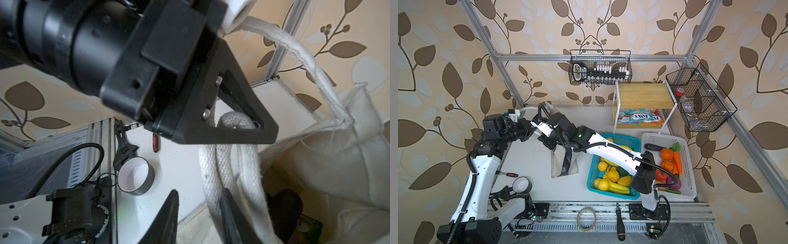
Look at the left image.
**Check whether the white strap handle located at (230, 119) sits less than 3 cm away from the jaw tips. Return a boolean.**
False

